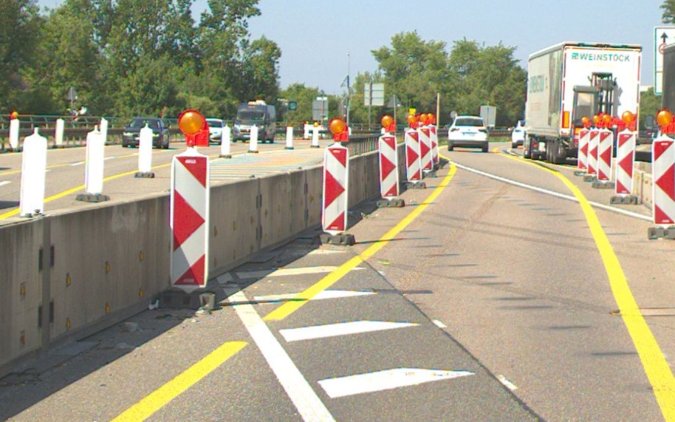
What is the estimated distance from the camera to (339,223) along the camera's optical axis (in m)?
33.6

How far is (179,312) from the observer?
64.7 ft

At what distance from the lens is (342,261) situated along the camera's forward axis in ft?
89.9

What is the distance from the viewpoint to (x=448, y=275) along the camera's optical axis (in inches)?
1005

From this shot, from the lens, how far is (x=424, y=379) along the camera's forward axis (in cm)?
1509

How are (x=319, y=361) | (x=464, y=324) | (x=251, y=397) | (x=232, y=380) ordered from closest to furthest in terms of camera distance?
(x=251, y=397) → (x=232, y=380) → (x=319, y=361) → (x=464, y=324)

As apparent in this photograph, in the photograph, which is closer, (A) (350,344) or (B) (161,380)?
(B) (161,380)

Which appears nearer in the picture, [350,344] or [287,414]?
[287,414]

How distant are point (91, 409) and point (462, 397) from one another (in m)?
2.21

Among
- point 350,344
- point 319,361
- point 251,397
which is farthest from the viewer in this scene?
point 350,344

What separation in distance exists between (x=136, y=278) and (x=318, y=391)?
398 cm

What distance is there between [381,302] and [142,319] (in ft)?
11.6

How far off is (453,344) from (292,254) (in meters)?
10.9

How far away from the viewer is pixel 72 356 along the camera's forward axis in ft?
51.6

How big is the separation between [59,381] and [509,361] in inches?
127

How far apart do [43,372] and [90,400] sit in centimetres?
123

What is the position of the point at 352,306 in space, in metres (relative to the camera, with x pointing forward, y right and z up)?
(20.88, 0.13, -0.78)

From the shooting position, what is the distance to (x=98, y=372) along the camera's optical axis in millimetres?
15122

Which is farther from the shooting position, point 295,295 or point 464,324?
point 295,295

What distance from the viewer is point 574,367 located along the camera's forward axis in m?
15.9

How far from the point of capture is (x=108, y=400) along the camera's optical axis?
13.7m

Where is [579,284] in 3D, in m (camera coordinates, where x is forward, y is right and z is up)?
(23.56, 2.26, -0.69)

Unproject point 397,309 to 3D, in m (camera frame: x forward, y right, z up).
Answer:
(20.46, 0.49, -0.79)
